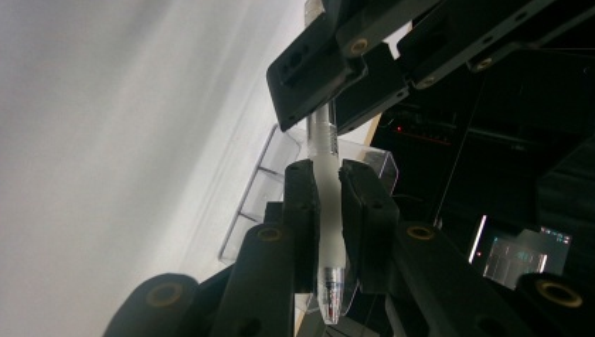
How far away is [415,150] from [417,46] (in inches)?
67.52

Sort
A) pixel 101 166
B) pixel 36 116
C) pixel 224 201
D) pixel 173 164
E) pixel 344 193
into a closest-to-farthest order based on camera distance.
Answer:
pixel 344 193 < pixel 36 116 < pixel 101 166 < pixel 173 164 < pixel 224 201

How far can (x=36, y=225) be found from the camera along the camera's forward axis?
0.135 metres

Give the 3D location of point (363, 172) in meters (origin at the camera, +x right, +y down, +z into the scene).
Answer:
(0.019, 0.001, 0.091)

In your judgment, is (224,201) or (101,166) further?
(224,201)

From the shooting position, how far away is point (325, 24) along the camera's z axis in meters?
0.098

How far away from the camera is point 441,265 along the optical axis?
0.059 metres

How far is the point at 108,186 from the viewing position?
0.157 metres

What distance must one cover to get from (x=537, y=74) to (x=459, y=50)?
6.255ft

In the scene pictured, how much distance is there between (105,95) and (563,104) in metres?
1.977

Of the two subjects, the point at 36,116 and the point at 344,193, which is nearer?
the point at 344,193

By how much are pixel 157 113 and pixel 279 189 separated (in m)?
0.107

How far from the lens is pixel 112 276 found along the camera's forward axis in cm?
17.5

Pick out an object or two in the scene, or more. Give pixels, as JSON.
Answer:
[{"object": "clear pen", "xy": [327, 232]}]

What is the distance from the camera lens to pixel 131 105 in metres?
0.156

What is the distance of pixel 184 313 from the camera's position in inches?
2.03

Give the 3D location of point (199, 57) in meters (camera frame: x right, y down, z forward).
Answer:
(-0.058, -0.066, 0.181)

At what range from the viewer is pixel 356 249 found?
0.078 meters
